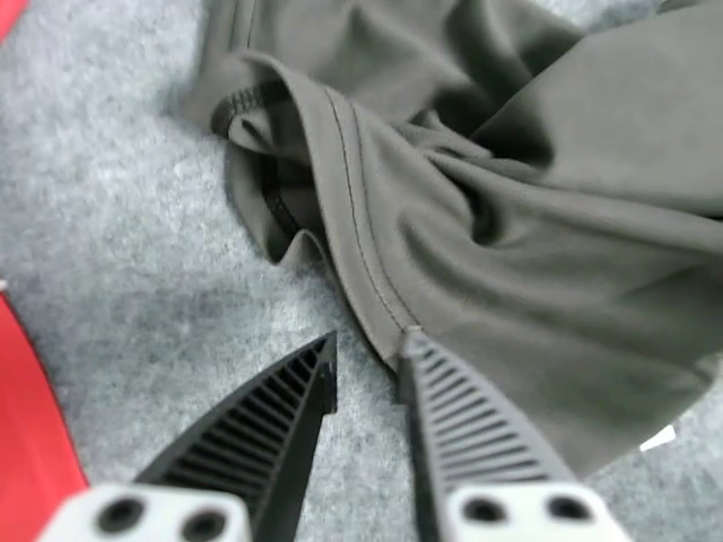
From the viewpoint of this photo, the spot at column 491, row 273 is 17.2 cm away.
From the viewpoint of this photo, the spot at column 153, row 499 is 7.2 cm away.
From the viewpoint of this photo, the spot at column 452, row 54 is 18.5 cm away.
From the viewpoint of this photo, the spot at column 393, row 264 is 17.0 cm away.
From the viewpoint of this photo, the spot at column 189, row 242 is 18.5 cm away.
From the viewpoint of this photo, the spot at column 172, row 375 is 18.3 cm away.
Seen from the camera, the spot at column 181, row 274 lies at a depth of 18.4 cm.
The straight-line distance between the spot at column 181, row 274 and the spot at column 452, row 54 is 12.6 cm.
